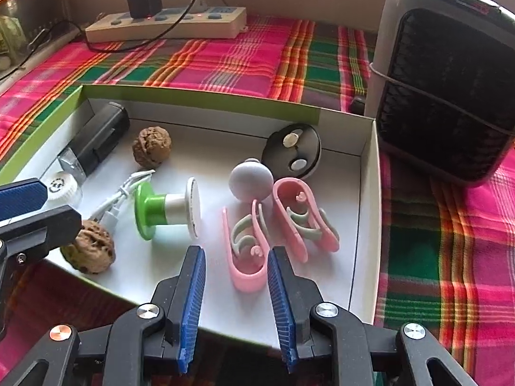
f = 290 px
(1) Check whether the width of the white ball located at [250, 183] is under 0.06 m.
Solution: yep
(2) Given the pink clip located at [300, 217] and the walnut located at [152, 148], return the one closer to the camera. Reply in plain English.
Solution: The pink clip.
